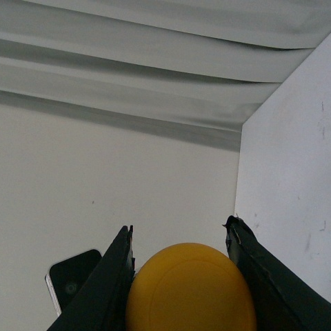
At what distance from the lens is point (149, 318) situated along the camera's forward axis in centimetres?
7.0

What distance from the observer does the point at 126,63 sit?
602 millimetres

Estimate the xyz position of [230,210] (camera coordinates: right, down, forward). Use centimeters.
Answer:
(19.2, 13.4, 83.7)

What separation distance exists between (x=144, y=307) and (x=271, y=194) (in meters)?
0.610

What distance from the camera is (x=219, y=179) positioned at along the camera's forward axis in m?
0.856

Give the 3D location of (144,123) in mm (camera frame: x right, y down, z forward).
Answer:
(-65, -132, 872)

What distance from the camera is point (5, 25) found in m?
0.515

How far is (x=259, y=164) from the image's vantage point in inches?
28.35

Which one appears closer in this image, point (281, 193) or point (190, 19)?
point (190, 19)

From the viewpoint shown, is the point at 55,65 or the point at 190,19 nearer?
the point at 190,19

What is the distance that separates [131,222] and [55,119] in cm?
39.9

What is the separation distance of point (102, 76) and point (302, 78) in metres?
0.443

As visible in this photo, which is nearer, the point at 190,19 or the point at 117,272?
the point at 117,272

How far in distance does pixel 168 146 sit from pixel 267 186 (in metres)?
0.326

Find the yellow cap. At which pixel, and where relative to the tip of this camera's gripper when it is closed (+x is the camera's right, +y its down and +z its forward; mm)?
(190,290), offset (6, 10, -27)

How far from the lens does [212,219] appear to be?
826mm

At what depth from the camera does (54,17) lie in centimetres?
48.3

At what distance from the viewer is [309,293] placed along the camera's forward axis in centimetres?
6.7
